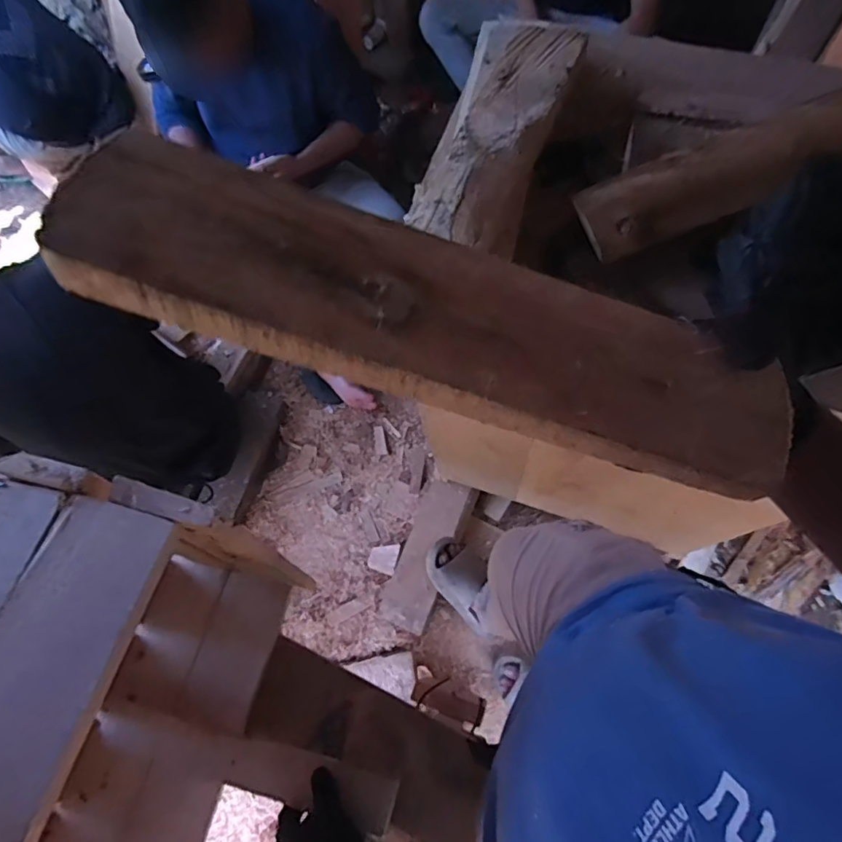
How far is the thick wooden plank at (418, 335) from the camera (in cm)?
28.4
